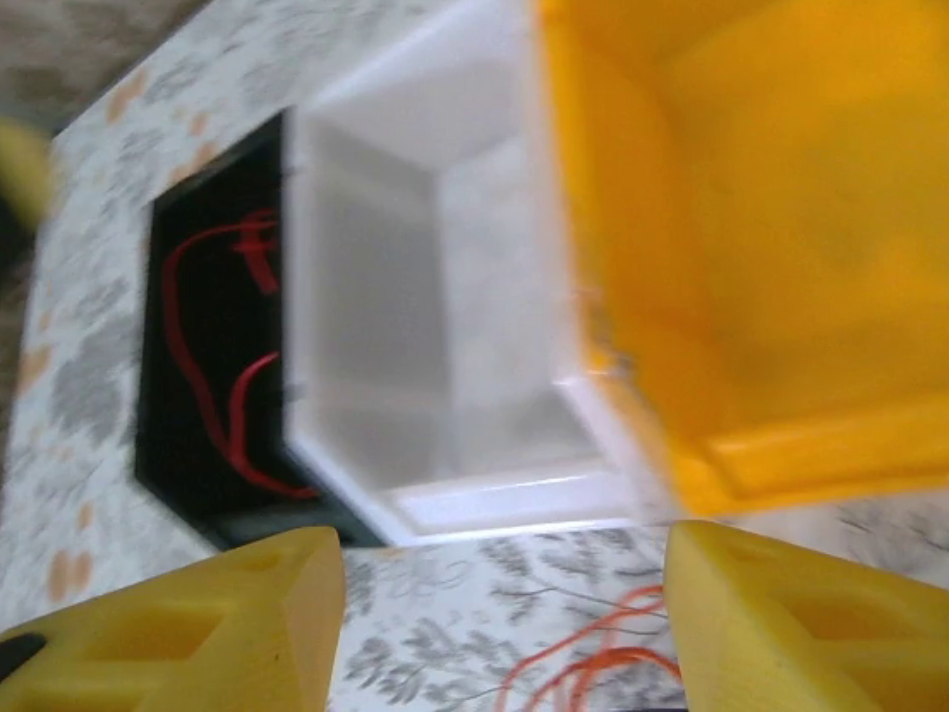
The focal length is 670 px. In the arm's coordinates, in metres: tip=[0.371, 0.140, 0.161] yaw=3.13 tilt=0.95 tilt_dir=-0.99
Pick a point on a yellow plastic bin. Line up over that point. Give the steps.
Yellow plastic bin: at (793, 72)
Where the gripper would land: (799, 523)
Gap right in the image ≈ 0.021 m
Gap up in the image ≈ 0.146 m
Image right, in the arm's axes = (cos(yaw), sin(yaw)) = (cos(3.13), sin(3.13)) = (-1.000, 0.012)
Image up, in the arm's axes = (-sin(yaw), cos(yaw)) = (-0.012, -1.000)
Move = gap right × image right + gap up × image up = 0.021 × (-1.000, 0.012) + 0.146 × (-0.012, -1.000) = (-0.023, -0.146) m
Goal = tip + move = (0.371, 0.140) + (-0.023, -0.146) = (0.348, -0.006) m
Length of the move = √((-0.023)² + (-0.146)²) = 0.148 m
Lined up already (within 0.02 m)? 0.148 ≥ 0.02, so no
